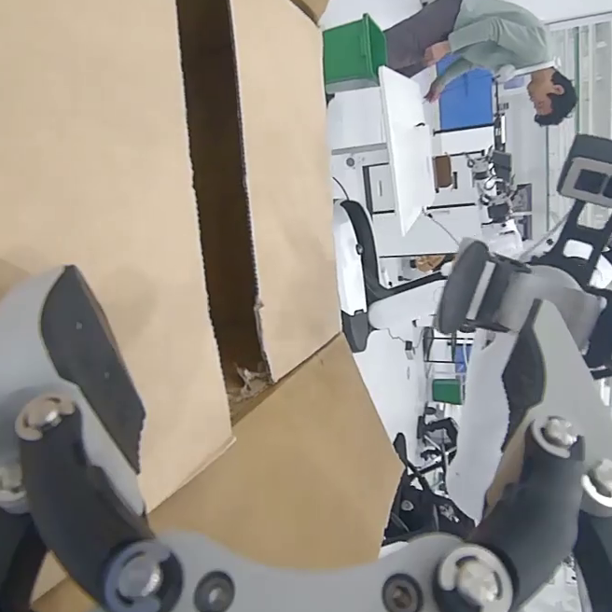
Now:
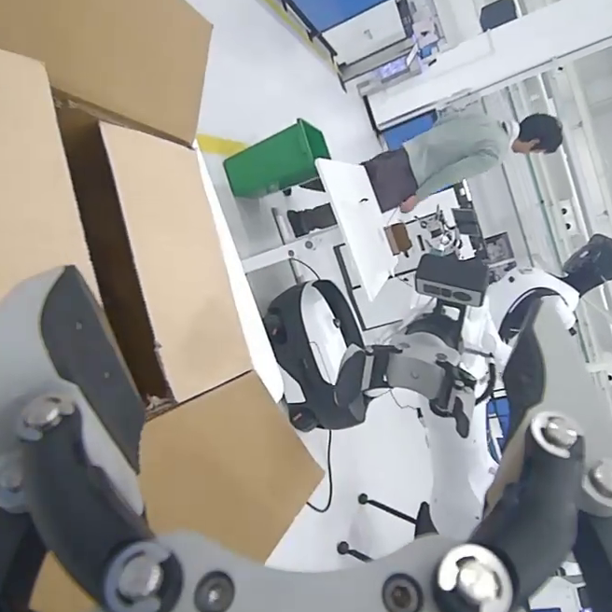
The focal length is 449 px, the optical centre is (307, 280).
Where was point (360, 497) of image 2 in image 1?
hidden
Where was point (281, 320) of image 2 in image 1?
hidden
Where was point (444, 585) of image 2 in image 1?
on the gripper
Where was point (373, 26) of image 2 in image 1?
out of view
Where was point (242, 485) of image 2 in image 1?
[337, 496]
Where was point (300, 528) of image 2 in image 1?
hidden
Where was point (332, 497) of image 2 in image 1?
hidden
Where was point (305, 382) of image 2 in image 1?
hidden
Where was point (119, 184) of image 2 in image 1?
[240, 59]
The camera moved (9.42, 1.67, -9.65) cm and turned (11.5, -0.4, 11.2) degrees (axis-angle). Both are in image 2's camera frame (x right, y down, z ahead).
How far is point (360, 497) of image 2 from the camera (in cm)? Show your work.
In image 1: hidden, so can't triangulate
Estimated depth ≈ 255.1 cm
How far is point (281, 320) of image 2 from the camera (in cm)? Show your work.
In image 1: hidden, so can't triangulate
Estimated depth ≈ 200.8 cm
